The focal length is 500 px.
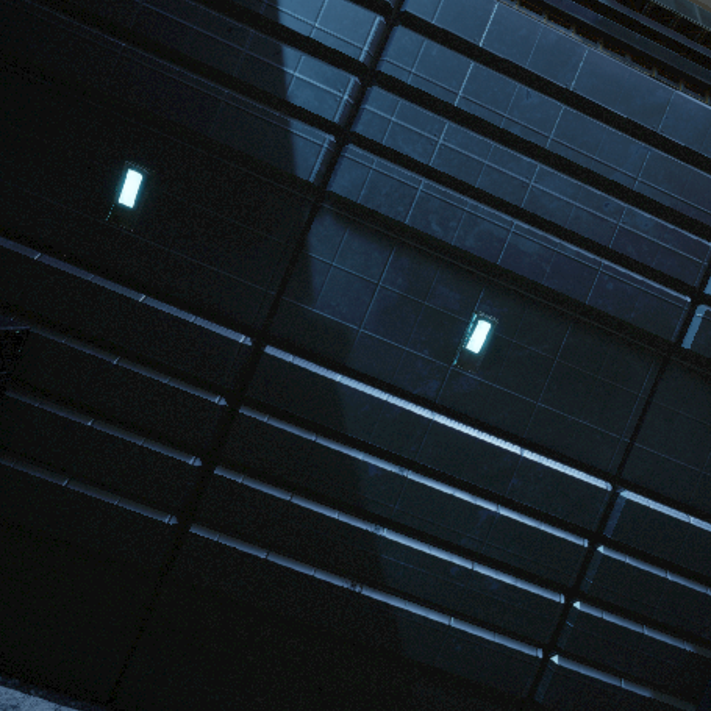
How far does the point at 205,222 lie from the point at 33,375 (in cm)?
319

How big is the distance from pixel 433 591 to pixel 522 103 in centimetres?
744

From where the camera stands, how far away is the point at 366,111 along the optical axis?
7.10 metres

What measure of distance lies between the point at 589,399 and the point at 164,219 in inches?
275

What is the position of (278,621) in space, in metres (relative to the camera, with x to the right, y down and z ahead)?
(-1.14, 4.03, 7.89)

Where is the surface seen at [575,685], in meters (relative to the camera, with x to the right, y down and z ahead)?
(3.48, 5.17, 7.82)

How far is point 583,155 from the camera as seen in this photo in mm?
7175

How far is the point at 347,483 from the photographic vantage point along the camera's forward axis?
7.51 metres

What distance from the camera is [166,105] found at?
23.2ft

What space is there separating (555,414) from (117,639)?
7.41 m

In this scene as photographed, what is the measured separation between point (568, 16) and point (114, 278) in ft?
26.6

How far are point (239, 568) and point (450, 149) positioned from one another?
22.6 feet

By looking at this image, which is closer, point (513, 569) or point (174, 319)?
point (174, 319)

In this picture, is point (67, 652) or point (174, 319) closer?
point (174, 319)

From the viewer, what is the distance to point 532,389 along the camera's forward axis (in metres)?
7.66

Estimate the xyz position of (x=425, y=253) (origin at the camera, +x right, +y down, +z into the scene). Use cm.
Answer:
(108, -155, 748)

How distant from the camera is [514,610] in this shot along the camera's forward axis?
7705mm

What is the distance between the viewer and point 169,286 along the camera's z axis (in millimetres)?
7474

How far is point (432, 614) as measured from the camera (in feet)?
25.4

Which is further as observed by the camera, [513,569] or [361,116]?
[513,569]

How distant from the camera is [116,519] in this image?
24.6 ft
